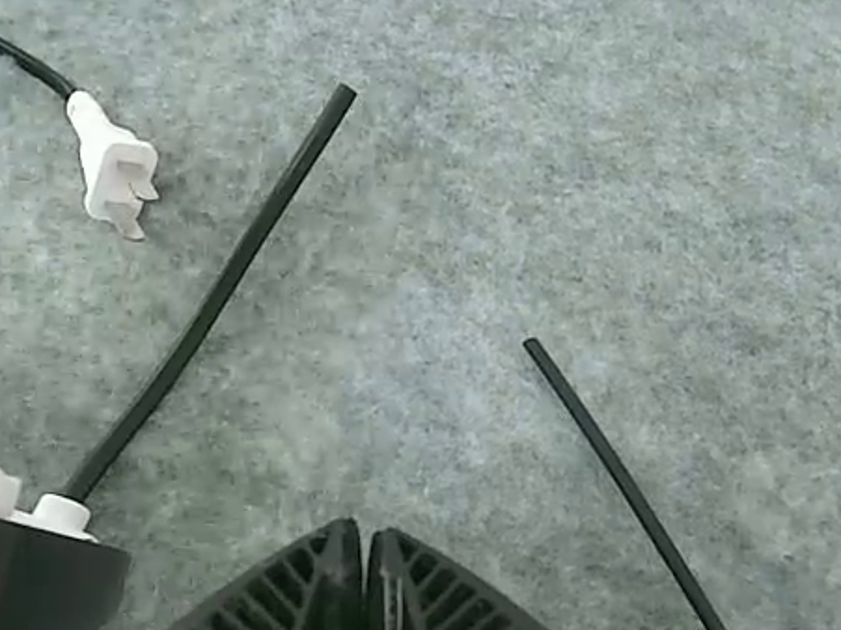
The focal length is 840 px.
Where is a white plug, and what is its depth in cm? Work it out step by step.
Pixel: (118, 163)
Edge pixels: (83, 170), (157, 156)
Size in pixels = sqrt((157 - 83)^2 + (170 - 156)^2) = 75 px
Actual size: about 1.9 cm
Depth = focal length * actual size / size in pixels = 840 * 1.9 / 75 = 21.3 cm
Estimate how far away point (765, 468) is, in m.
0.23
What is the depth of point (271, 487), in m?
0.21
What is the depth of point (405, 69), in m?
0.27
